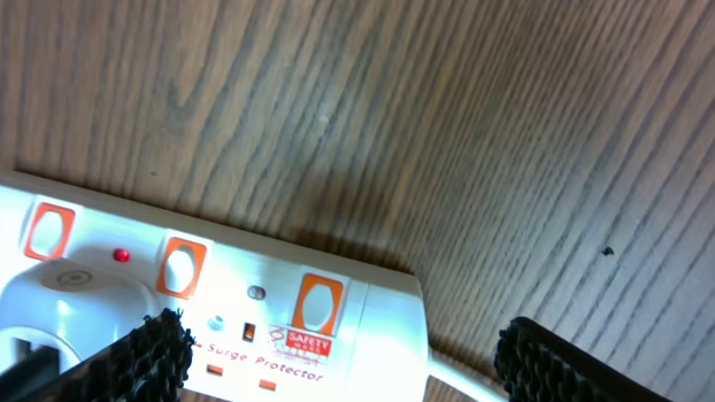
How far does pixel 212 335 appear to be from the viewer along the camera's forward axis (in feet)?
0.472

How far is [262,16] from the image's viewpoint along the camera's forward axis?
13.9cm

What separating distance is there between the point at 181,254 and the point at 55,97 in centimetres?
8.8

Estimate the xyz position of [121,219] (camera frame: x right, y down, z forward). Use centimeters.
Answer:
(-9.2, 0.7, 14.3)

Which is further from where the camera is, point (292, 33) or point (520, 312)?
point (520, 312)

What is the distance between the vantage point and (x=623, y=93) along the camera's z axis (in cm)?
13.6

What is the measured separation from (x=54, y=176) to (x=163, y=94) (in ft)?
0.214

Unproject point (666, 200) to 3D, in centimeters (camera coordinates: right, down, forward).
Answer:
(11.9, 0.0, 14.4)

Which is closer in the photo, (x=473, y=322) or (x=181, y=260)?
(x=181, y=260)

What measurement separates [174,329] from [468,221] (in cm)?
11.1

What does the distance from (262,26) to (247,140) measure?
0.143 feet

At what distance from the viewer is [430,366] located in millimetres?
154

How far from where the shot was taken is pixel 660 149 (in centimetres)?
14.0

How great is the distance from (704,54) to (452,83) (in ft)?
0.286

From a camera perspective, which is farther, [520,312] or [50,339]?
[520,312]

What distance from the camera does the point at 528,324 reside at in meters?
0.089

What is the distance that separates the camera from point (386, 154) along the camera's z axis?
5.81 inches

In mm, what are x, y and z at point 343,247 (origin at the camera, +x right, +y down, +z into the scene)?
(-6, 20, 158)

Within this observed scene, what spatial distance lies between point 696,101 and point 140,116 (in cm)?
21.3

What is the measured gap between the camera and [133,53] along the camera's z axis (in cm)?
14.6

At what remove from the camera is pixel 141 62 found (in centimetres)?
14.7
